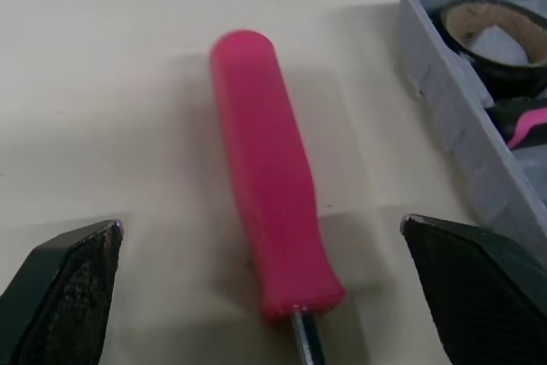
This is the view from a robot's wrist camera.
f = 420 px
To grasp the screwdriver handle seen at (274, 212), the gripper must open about 0.02 metres.
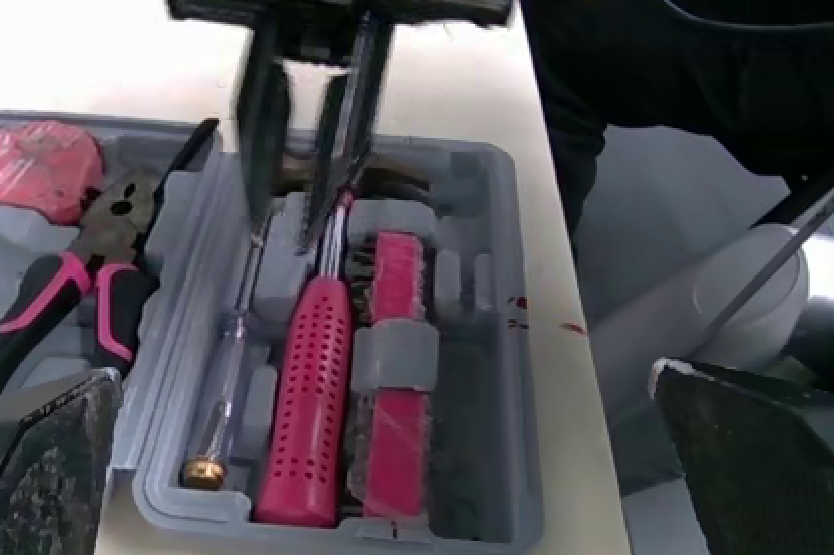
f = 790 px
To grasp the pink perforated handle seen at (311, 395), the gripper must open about 0.02 metres.
